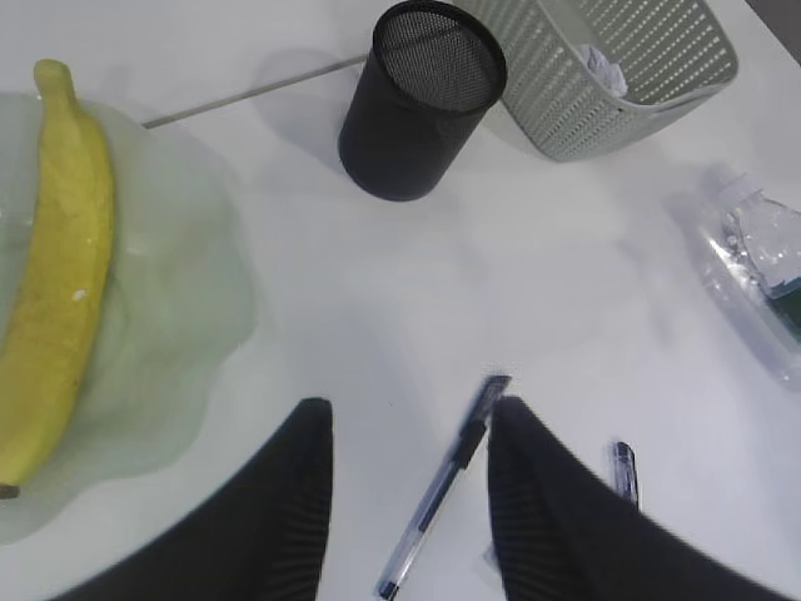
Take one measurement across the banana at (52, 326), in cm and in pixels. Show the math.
True size ≈ 17.1 cm
Opposite edges: (35, 469), (79, 103)
Apparent size = √((79 - 35)² + (469 - 103)²) = 369 px
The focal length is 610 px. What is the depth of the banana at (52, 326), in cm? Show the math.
Distance from the camera = focal length · true size / apparent size = 610 · 17.1 / 369 = 28.3 cm
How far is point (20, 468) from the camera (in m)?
0.26
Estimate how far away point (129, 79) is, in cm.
40.2
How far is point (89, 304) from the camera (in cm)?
30.7
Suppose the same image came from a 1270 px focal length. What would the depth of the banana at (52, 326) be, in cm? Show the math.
Distance from the camera = focal length · true size / apparent size = 1270 · 17.1 / 369 = 58.9 cm
